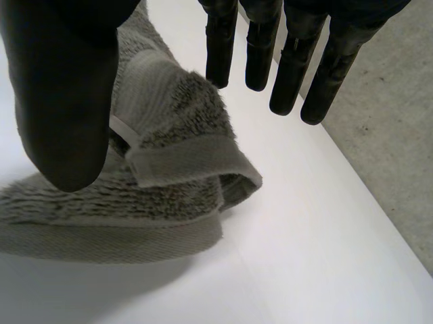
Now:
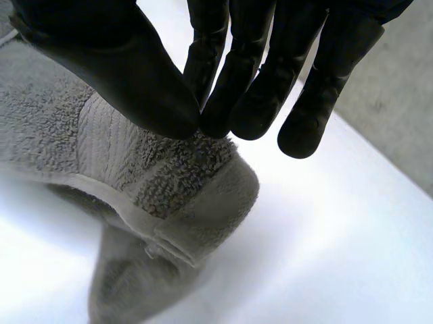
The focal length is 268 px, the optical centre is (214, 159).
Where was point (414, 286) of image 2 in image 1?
[381, 288]
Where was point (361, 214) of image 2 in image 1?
[344, 217]
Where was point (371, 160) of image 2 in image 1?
[350, 176]
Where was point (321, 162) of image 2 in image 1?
[315, 163]
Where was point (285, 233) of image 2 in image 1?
[286, 214]
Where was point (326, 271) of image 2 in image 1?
[318, 257]
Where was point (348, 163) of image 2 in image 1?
[334, 171]
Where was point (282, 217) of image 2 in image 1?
[284, 198]
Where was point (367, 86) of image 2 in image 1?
[359, 110]
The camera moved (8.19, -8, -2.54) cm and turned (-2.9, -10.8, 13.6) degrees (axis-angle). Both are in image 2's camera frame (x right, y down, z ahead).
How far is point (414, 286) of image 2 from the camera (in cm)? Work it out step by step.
Match in image 1: (381, 288)
Lens distortion: small
Without the rotation = (381, 288) rotated by (2.9, 10.8, -13.6) degrees = (486, 236)
Disparity in x = 486 - 414 = 72 px
Pixels from centre = 486 - 214 = 272 px
Depth = (focal length * move right - pixels from centre * move ahead) / disparity = (268 * 8.19 - 272 * (-2.54)) / 72 = (2194.92 - (-690.88)) / 72 = 2885.8 / 72 = 40.1 cm
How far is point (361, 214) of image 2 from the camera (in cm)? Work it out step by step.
Match in image 1: (344, 217)
Lens distortion: small
Without the rotation = (344, 217) rotated by (2.9, 10.8, -13.6) degrees = (422, 167)
Disparity in x = 422 - 361 = 61 px
Pixels from centre = 422 - 214 = 208 px
Depth = (focal length * move right - pixels from centre * move ahead) / disparity = (268 * 8.19 - 208 * (-2.54)) / 61 = (2194.92 - (-528.32)) / 61 = 2723.24 / 61 = 44.6 cm
